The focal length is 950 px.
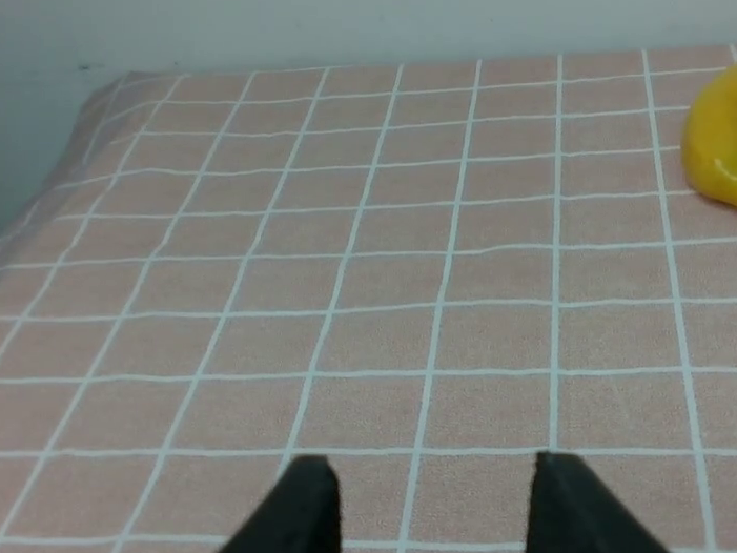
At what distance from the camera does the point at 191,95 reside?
0.590m

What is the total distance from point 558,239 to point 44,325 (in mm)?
228

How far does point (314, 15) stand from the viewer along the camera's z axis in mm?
590

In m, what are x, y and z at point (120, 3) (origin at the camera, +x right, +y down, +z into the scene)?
(-0.155, -0.172, 0.609)

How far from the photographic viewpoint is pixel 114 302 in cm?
43.0

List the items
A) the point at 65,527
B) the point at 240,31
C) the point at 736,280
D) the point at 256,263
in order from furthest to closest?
the point at 240,31 → the point at 256,263 → the point at 736,280 → the point at 65,527

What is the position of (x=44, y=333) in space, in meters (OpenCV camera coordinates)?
(-0.140, 0.025, 0.419)

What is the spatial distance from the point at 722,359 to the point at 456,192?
16.1 cm

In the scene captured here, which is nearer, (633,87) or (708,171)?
(708,171)

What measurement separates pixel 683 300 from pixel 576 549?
0.984ft

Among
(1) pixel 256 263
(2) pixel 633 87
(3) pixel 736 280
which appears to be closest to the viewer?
(3) pixel 736 280

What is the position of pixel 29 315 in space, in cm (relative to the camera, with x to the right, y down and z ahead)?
(-15.0, 1.8, 43.1)

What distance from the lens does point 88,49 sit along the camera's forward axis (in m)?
0.636

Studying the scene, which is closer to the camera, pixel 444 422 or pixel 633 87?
pixel 444 422

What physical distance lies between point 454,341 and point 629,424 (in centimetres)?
7.9

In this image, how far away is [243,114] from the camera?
0.559 metres

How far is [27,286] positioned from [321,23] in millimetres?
252

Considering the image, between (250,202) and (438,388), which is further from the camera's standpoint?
(250,202)

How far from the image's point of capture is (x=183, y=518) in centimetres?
32.4

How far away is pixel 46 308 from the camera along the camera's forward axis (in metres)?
0.433

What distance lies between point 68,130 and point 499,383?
1.453 feet

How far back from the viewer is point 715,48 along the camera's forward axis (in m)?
0.533

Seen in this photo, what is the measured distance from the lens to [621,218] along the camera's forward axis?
1.378ft
